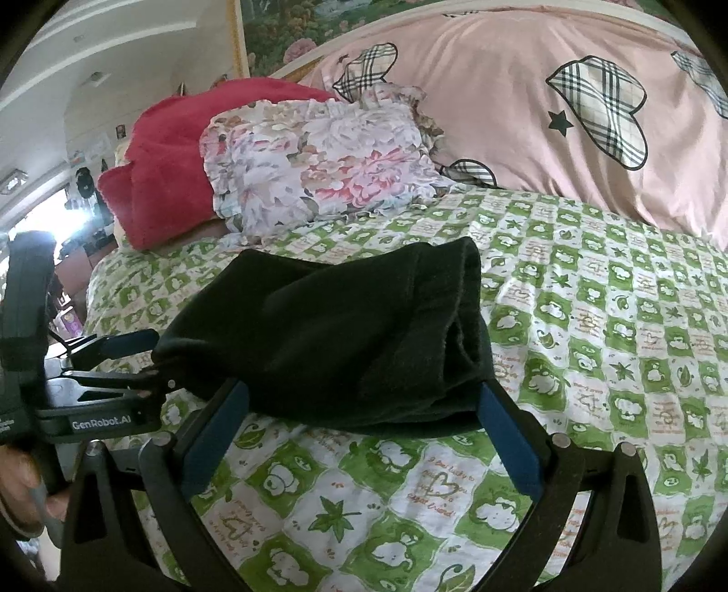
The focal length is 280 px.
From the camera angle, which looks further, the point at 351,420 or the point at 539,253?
the point at 539,253

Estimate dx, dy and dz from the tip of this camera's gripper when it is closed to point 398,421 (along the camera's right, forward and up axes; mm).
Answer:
(20, 22, -33)

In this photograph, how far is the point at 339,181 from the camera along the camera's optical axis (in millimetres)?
444

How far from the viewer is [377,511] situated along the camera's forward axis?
0.124m

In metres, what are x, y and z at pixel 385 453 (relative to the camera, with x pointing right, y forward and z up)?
(0.015, 0.155, -0.095)

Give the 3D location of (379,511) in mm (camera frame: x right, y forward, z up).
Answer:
(10, 124, -117)

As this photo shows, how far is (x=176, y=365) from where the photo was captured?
0.148 meters

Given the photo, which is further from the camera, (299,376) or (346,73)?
(346,73)

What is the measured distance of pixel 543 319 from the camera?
0.219m

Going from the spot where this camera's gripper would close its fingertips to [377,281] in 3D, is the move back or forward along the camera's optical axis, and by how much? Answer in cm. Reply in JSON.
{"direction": "forward", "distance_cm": 4.3}

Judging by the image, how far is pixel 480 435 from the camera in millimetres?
154

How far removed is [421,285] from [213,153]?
0.493 metres

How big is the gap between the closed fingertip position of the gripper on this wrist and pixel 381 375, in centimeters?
1.1

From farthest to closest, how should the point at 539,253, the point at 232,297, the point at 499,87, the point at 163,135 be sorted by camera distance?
the point at 163,135 > the point at 499,87 > the point at 539,253 > the point at 232,297

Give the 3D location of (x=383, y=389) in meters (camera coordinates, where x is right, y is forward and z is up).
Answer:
(0.011, 0.131, -0.043)

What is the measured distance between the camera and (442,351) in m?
0.127

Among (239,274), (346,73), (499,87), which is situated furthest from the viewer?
(346,73)

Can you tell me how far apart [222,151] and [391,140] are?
1.049ft

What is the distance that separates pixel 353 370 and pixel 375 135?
0.460 m

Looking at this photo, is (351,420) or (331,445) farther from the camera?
(331,445)

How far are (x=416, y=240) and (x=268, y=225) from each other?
256 mm

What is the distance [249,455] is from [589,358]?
27.4 centimetres

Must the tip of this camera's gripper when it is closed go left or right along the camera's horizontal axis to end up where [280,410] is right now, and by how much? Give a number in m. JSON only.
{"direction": "left", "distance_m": 0.054}

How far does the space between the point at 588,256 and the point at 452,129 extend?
13.41 inches

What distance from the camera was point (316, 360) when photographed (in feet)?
0.520

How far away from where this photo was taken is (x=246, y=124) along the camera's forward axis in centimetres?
43.0

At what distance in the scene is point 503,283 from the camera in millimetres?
265
